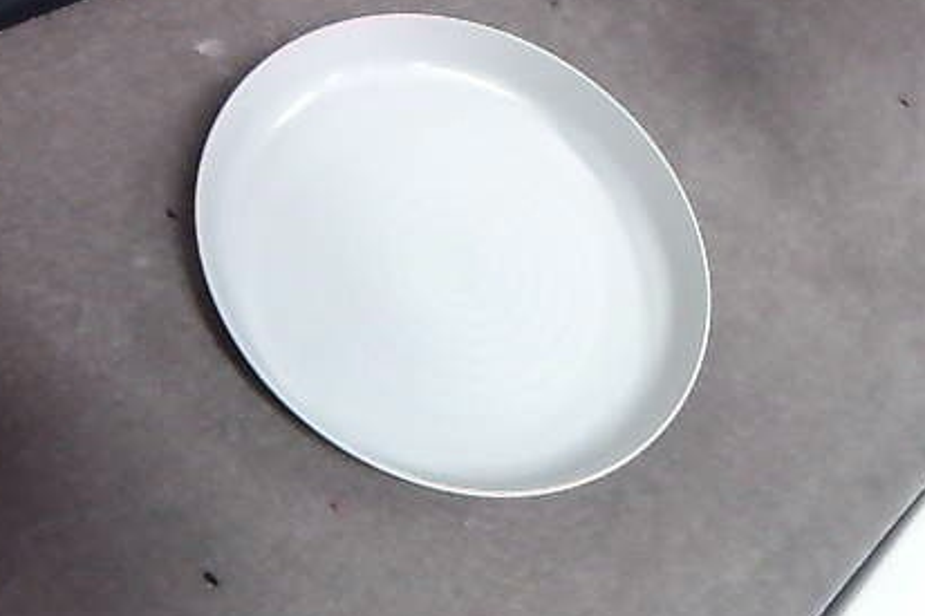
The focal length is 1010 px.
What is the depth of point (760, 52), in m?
0.47
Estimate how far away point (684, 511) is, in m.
0.38
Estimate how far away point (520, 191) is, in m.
0.39
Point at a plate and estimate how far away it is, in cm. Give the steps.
Location: (453, 247)
Opposite edges: (212, 134), (695, 376)
Size in pixels = sqrt((695 - 212)^2 + (376 - 134)^2) = 540 px
Physical size: about 18.7 cm
Distance from the camera = focal length * physical size / size in pixels = 1010 * 18.7 / 540 = 35.0 cm
